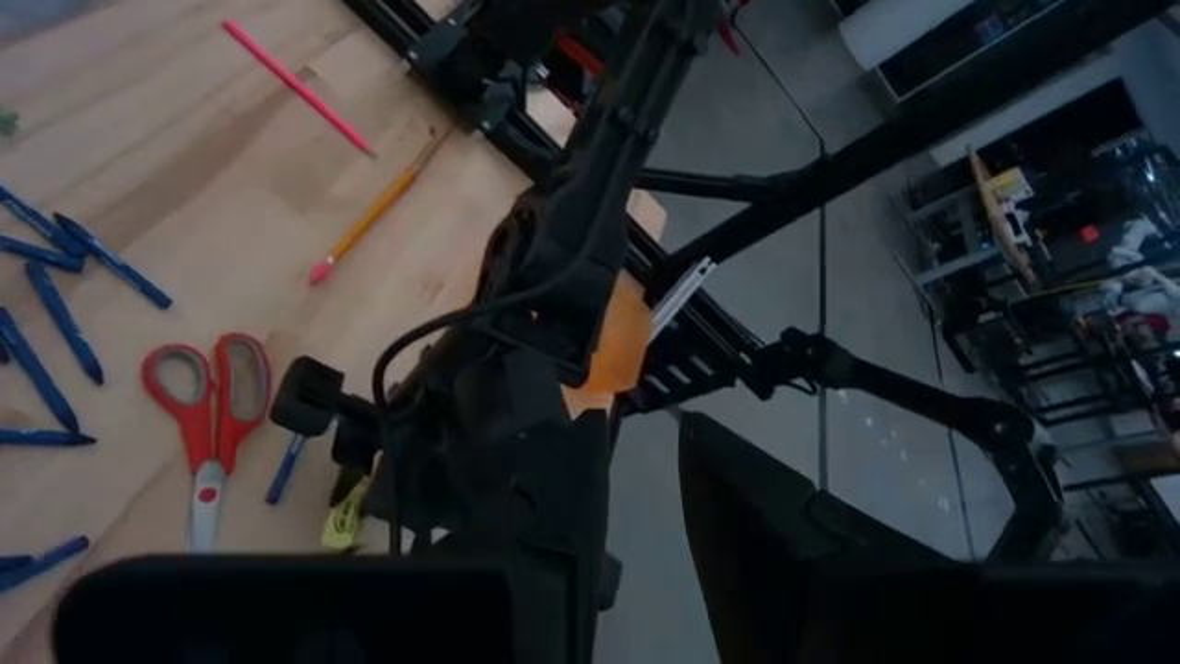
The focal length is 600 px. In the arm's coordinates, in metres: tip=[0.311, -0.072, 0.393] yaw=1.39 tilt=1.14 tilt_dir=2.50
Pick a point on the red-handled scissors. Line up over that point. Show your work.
Red-handled scissors: pixel (181, 384)
Where the gripper would land: (138, 649)
Offset right in the image ≈ -0.037 m, after correcting for the viewing angle (in raw pixels, the point is right of the landing spot)
Offset up in the image ≈ 0.162 m
Image right, in the arm's axes = (cos(yaw), sin(yaw)) = (cos(1.39), sin(1.39)) = (0.180, 0.984)
Image up, in the arm's axes = (-sin(yaw), cos(yaw)) = (-0.984, 0.180)
Move = offset right * image right + offset up * image up = -0.037 * (0.180, 0.984) + 0.162 * (-0.984, 0.180) = (-0.166, -0.007) m
New position = tip + move = (0.311, -0.072) + (-0.166, -0.007) = (0.145, -0.079) m
Distance to move = sqrt((-0.166)^2 + (-0.007)^2) = 0.166 m
Already lined up (within 0.02 m)? 0.166 >= 0.02, so no
